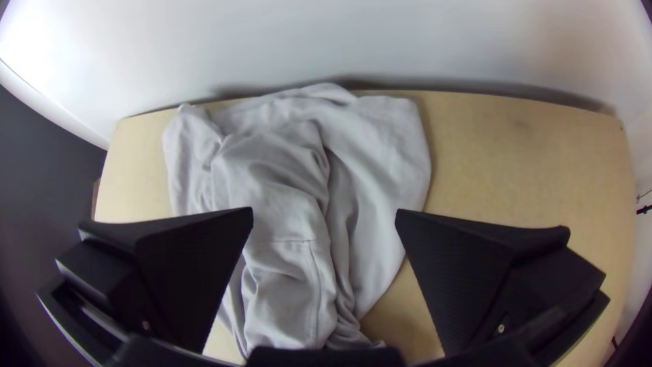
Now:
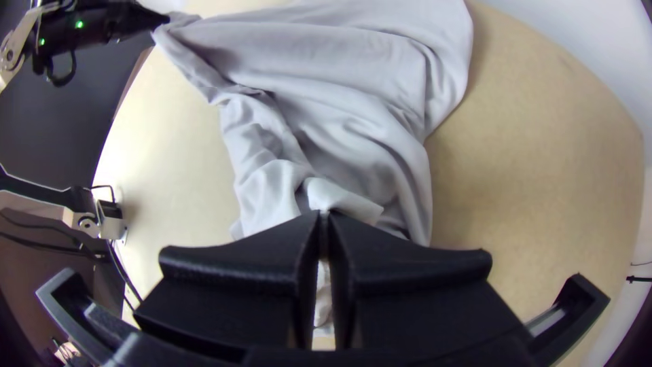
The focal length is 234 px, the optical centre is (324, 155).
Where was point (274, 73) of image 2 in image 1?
hidden
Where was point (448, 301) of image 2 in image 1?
on the gripper
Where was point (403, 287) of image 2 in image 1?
on the gripper
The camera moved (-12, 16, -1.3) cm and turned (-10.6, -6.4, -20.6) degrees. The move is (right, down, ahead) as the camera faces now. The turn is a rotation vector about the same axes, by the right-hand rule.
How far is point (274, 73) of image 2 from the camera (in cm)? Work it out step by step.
Same point in image 1: hidden, so can't triangulate
Depth by eye ~ 24.9 cm
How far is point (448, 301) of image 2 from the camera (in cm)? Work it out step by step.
Same point in image 1: it moves with the camera, so can't triangulate
Depth by eye ~ 3.4 cm
